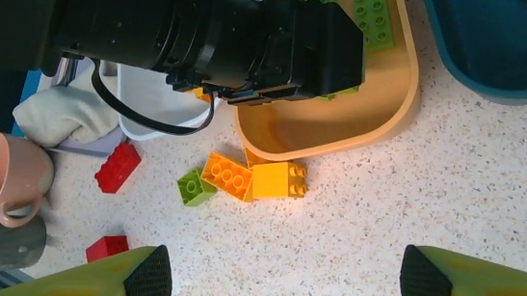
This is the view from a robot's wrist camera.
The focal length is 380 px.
<question>From the camera's angle, does the small green brick located at (196, 190) head right if it's pushed away from the yellow brick located at (279, 178)?</question>
<answer>no</answer>
<question>After rotating the image a quarter turn to the right, would the yellow brick located at (279, 178) sit below or above the small green brick located at (196, 190)?</question>
<answer>below</answer>
<question>Which side of centre would the teal tray located at (504, 43) appear on in a copy of this photo wrongly mirrored left-to-right once, left or right?</question>
<answer>left</answer>
